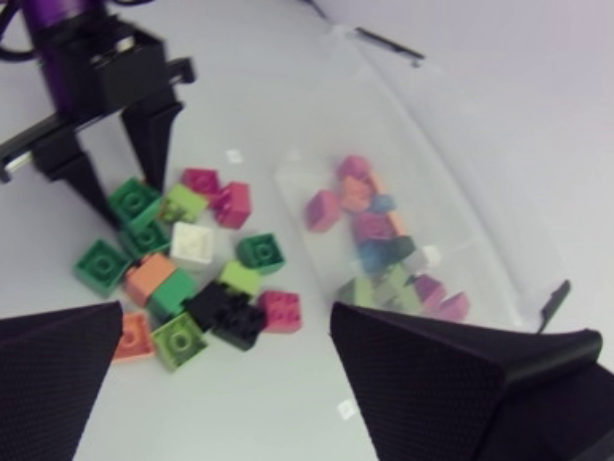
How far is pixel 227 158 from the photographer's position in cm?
38.0

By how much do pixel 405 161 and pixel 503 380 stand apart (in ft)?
0.700

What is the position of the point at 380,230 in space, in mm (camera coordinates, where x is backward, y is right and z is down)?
(-279, 57, 0)

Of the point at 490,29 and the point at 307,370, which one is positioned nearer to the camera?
the point at 307,370

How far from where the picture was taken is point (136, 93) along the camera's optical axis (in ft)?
0.556

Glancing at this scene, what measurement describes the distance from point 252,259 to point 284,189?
11.4 centimetres

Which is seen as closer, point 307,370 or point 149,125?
point 149,125

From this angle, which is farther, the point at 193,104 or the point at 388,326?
the point at 193,104

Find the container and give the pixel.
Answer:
[461,189]

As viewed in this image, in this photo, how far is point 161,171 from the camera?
0.256 meters

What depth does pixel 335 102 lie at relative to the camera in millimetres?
296

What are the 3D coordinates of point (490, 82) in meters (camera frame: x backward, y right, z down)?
(-0.582, 0.359, -0.266)

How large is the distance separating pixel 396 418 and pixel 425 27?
30.68 inches

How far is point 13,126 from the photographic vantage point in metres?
0.258

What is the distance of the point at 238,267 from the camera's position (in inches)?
10.99

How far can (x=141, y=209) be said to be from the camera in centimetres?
25.2

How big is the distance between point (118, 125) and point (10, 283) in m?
0.200

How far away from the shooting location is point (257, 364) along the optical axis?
279mm
